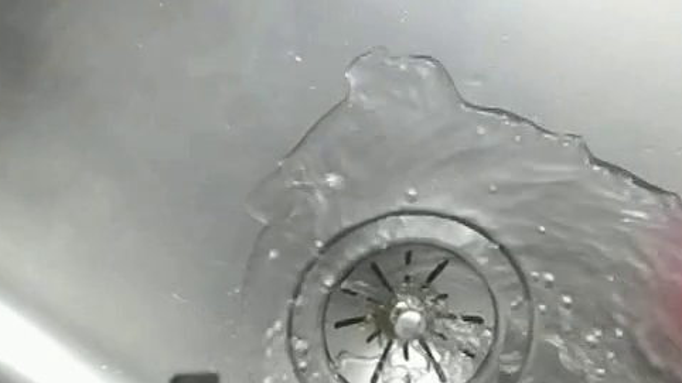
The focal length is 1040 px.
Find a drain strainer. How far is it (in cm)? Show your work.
Location: (409, 330)
Opposite edges: (290, 326), (529, 326)
Size in the image = 529 − 290 = 239 px
Physical size ≈ 11.0 cm
Distance from the camera = focal length × physical size / size in the image = 1040 × 11.0 / 239 = 47.9 cm
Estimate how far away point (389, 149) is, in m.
0.450
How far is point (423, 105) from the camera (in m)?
0.443
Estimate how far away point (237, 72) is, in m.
0.438
